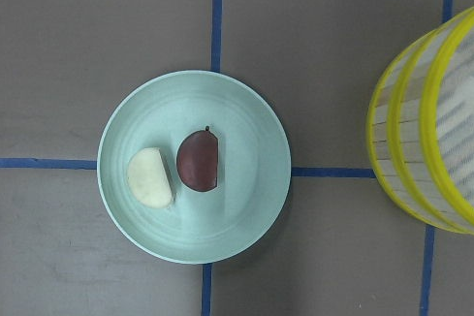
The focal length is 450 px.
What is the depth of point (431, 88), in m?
0.367
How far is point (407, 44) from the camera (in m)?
0.475
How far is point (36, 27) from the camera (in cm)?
47.8
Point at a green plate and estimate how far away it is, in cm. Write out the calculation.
Position in the image: (205, 227)
Opposite edges: (97, 167), (290, 167)
Apparent size = 290 - 97 = 193 px
True size ≈ 20.0 cm
Distance = focal length × true size / apparent size = 450 × 20.0 / 193 = 46.6 cm
